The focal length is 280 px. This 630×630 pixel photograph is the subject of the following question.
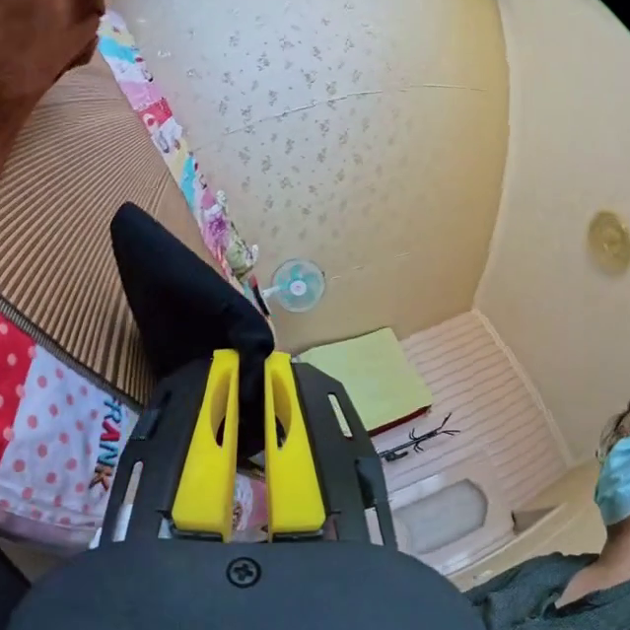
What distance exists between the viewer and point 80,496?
0.129 meters

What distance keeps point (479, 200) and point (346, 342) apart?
1.755 m

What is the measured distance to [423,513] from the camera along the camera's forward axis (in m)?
1.739

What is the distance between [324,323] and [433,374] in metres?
1.163

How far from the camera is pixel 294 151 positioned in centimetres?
147.8

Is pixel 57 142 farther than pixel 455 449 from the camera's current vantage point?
No

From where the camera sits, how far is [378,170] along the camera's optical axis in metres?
1.706

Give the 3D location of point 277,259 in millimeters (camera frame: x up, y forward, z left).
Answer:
(386, 1913, 252)

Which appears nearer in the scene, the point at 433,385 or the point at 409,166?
the point at 409,166

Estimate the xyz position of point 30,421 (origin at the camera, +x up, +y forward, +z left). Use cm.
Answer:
(-6.6, 10.9, 18.8)

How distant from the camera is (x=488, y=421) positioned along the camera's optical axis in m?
2.145

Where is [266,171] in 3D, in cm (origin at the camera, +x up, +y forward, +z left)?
(84.2, 149.9, 24.5)

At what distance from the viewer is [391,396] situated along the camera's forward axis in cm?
227.2

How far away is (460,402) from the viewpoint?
2313 millimetres

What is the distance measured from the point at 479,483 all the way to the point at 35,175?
274.5cm

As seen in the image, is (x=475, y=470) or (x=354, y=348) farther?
(x=354, y=348)

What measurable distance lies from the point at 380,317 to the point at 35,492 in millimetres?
2695

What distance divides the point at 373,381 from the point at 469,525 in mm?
1459

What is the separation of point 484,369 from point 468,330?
47.1cm

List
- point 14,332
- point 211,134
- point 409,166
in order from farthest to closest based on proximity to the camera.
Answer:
point 409,166, point 211,134, point 14,332

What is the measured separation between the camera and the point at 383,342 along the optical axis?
262.7 cm

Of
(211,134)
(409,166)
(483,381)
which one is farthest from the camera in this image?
(483,381)

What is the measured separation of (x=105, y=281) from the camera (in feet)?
0.840
